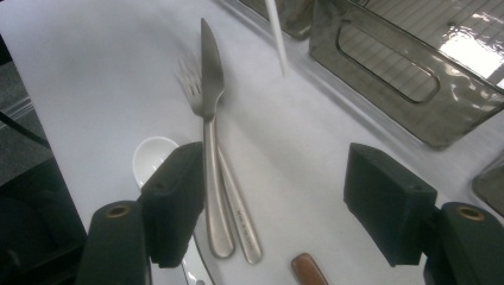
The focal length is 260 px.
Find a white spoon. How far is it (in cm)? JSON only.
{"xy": [155, 149], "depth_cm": 20.8}
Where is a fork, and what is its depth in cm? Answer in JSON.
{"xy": [189, 76], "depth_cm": 26.4}
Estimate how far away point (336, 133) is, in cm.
22.1
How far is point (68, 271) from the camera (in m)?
0.234
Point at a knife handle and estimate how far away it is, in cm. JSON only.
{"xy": [218, 225], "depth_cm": 19.2}
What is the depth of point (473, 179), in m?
0.193
